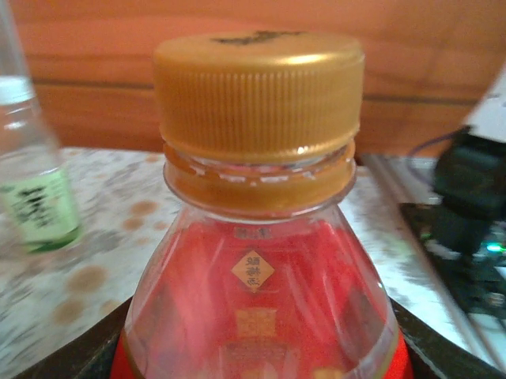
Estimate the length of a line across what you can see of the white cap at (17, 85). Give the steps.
Actual size ≈ 2.5 cm
Edge pixels: (17, 76), (17, 103)
Size in the image = 103 − 76 = 27 px
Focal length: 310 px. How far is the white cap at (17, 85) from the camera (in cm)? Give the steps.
Distance from the camera = focal length × actual size ÷ size in the image = 310 × 2.5 ÷ 27 = 28.7 cm
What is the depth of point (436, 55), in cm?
57.0
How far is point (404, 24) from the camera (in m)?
0.547
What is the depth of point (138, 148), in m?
0.692
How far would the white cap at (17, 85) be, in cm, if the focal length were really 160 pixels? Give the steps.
Distance from the camera = focal length × actual size ÷ size in the image = 160 × 2.5 ÷ 27 = 14.8 cm
